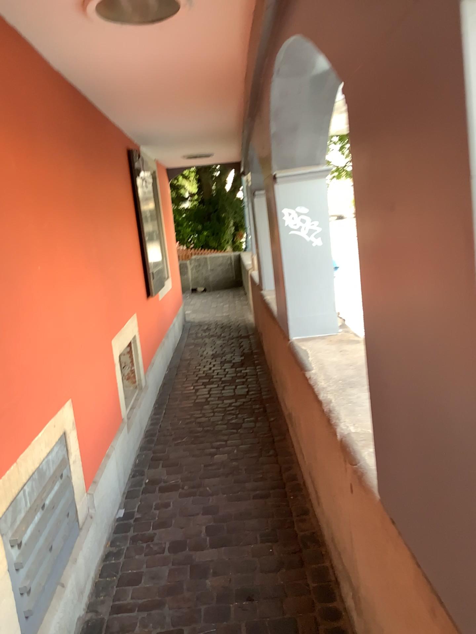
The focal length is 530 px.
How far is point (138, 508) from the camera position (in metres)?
2.72

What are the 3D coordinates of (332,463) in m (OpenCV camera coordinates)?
(0.33, 0.52, 1.86)

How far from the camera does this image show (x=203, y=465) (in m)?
3.12

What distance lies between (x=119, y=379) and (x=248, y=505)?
1131 mm

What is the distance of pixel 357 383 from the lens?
2102mm

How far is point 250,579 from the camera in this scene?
6.93 ft

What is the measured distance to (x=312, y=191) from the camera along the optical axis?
9.34 feet

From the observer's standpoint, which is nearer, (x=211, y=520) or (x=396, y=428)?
(x=396, y=428)

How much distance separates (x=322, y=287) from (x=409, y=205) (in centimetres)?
213

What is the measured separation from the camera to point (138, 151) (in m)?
4.79

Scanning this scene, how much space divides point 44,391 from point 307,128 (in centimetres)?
170

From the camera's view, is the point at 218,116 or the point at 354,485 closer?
the point at 354,485

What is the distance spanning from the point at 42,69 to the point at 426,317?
2.17 metres

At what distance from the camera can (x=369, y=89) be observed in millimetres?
962

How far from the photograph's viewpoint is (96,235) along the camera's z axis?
3.04 metres

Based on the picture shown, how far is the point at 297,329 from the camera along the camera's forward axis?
9.90 feet

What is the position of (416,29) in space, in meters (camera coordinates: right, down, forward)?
(0.24, -0.39, 0.72)

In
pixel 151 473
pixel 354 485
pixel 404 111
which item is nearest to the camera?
pixel 404 111

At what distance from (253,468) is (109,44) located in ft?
7.46

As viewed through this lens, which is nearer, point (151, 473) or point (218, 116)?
point (151, 473)

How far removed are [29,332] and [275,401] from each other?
7.69 feet

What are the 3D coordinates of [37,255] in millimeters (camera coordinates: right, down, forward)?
(-756, -225, 1979)

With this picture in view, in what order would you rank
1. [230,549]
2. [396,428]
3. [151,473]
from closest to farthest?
[396,428] → [230,549] → [151,473]
